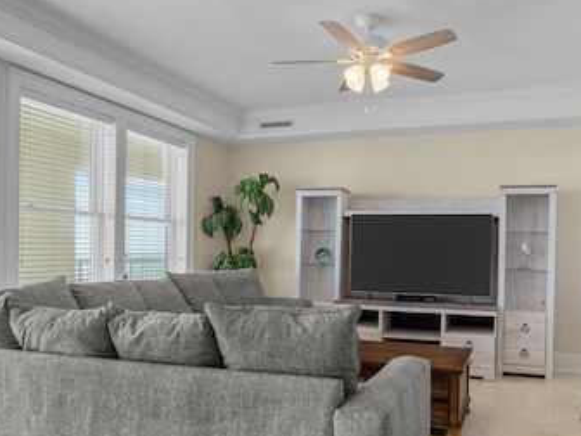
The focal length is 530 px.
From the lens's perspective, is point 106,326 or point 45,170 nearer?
point 106,326

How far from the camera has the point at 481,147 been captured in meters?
5.45

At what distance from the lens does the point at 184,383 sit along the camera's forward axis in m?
2.05

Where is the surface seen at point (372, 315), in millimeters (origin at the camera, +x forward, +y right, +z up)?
(5498, 884, -1040)

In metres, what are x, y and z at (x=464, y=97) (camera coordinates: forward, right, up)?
(5.13, 1.72, 1.17)

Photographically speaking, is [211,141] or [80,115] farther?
[211,141]

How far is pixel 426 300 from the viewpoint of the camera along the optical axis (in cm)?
539

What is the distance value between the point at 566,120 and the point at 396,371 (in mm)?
3805

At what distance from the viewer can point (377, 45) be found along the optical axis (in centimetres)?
355

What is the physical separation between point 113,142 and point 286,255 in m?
2.30

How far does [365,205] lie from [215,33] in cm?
261

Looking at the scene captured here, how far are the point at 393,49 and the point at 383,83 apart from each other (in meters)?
0.24

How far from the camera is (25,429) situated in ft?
7.74

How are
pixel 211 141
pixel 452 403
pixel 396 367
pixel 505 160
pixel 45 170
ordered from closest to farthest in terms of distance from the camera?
1. pixel 396 367
2. pixel 452 403
3. pixel 45 170
4. pixel 505 160
5. pixel 211 141

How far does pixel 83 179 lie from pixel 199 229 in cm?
163

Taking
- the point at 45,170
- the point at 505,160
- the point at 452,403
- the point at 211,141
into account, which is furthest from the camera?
the point at 211,141

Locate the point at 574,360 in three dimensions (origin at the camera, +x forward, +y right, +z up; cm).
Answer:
(488, 282, -141)

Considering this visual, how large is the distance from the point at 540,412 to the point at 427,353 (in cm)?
104

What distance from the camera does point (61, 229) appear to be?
4.55 meters

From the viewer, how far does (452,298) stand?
5403 millimetres

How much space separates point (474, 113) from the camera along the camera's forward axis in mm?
5128

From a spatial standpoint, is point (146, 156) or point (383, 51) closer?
point (383, 51)

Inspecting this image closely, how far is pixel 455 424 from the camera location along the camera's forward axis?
3.16 m
